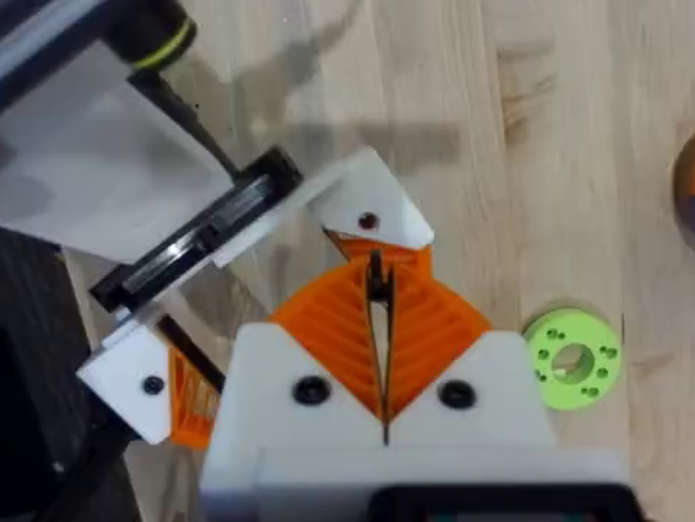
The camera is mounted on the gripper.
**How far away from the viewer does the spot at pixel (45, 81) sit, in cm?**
about 12.9 cm

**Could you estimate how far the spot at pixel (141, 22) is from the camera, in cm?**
about 11.9 cm

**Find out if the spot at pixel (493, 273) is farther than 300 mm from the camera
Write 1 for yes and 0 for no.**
1

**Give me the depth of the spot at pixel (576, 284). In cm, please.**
about 44.9 cm

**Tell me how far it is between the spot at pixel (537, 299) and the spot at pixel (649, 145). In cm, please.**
about 15.6 cm

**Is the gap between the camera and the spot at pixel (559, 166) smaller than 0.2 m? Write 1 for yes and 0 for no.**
0

